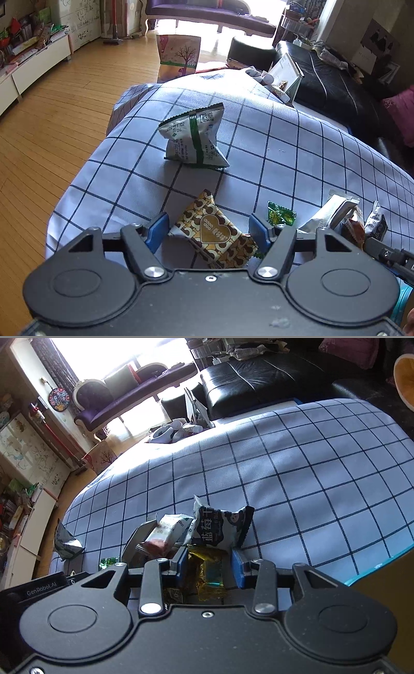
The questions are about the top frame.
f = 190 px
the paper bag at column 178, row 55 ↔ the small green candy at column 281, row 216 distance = 59.8 centimeters
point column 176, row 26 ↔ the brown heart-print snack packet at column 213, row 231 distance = 275.1 centimeters
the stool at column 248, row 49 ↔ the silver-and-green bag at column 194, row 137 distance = 143.8 centimeters
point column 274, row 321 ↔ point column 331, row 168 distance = 23.0 centimeters
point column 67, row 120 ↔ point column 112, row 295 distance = 126.8 centimeters
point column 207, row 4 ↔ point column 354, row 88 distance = 183.0 centimeters
